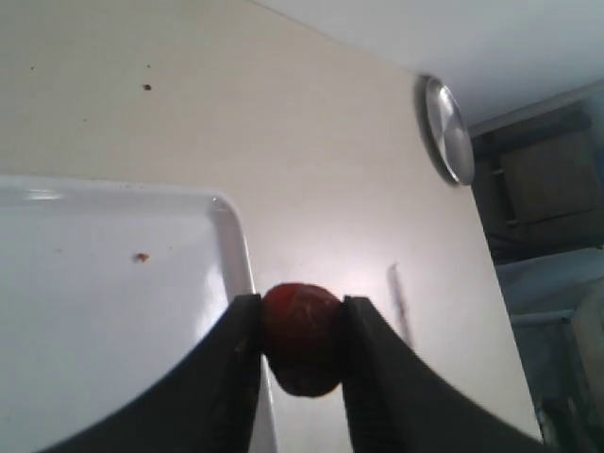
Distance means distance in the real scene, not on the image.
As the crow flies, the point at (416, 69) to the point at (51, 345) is 27.2 inches.
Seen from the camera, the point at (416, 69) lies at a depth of 30.4 inches.
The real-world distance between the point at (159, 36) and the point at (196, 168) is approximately 3.9 inches.
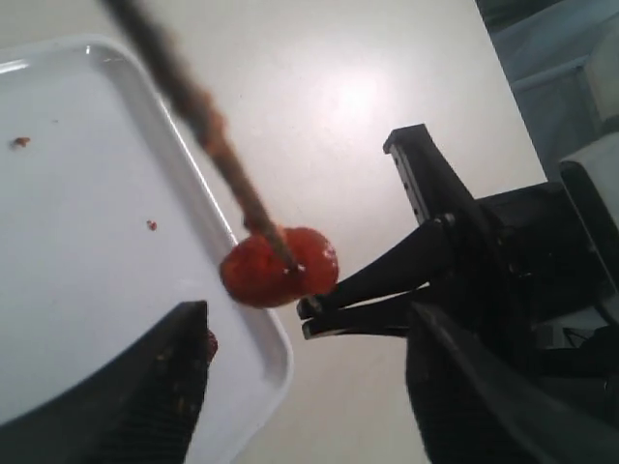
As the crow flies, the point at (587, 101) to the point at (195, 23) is 63.8 inches.
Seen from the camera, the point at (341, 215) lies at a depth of 16.8 inches.
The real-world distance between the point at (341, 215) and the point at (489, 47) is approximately 21.2 inches.
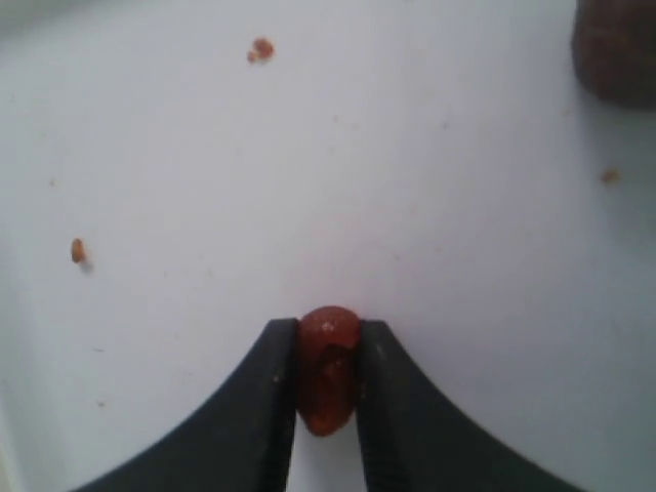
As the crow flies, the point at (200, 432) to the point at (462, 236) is 2.8 inches.
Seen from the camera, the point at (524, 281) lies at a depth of 4.5 inches.
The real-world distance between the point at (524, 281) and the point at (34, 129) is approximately 5.4 inches.
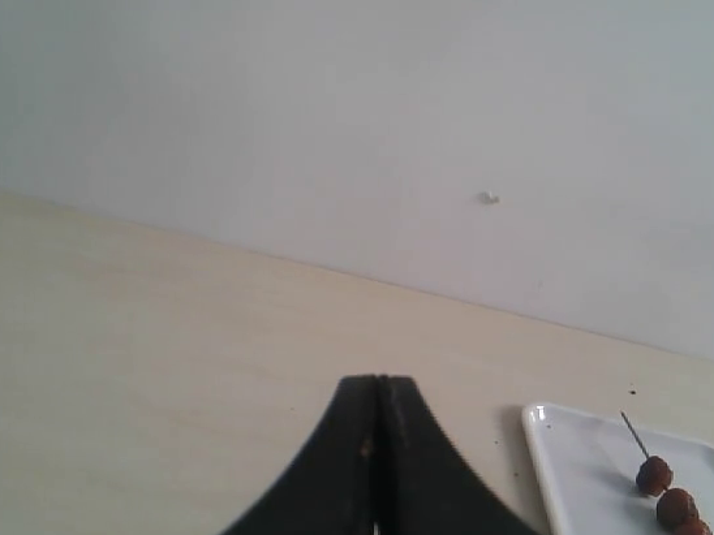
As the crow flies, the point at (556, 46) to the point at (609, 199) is 6.6 inches.
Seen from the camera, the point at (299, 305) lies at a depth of 24.5 inches.
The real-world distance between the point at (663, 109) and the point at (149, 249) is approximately 20.6 inches.
